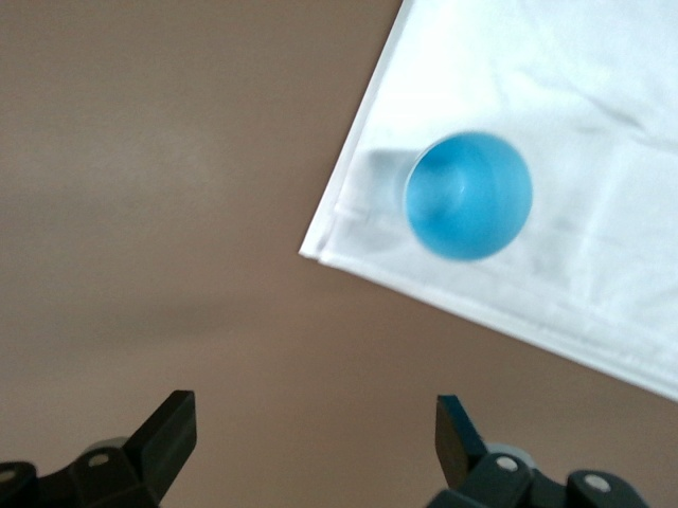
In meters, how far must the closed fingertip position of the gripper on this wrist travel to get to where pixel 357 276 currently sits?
0.176

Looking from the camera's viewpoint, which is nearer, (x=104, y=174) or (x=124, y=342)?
(x=104, y=174)

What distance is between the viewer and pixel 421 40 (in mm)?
292

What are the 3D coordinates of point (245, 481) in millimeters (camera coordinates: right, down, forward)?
(-88, 203, 371)

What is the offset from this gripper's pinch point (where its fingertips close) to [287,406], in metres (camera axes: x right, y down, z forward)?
(-0.037, 0.067, 0.191)

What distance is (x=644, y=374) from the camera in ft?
1.190

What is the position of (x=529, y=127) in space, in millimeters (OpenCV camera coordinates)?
(142, -100, 311)

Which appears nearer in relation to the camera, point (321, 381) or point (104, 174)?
point (104, 174)

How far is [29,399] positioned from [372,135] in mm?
355

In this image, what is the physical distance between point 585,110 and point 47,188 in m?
0.410

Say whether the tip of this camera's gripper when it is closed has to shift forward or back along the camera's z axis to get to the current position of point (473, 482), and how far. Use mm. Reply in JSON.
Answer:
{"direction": "back", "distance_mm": 67}

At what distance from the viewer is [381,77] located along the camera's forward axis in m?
0.297

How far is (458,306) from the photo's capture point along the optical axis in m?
0.337

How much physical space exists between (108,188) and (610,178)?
0.389 m

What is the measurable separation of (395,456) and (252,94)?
33.0 cm

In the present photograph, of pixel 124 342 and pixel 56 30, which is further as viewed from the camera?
pixel 124 342

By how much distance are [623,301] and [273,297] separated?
0.968 feet

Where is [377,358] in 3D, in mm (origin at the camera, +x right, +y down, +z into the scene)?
(30, 85, 350)

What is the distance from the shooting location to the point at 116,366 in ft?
1.110

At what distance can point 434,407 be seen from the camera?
364 mm

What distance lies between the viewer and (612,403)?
37.4 centimetres

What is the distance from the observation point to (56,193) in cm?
30.4

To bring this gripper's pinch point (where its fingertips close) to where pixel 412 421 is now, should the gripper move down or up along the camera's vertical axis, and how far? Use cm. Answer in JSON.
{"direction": "down", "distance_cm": 8.4}

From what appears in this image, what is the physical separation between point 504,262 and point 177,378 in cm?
28.8

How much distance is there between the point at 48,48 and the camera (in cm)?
28.1
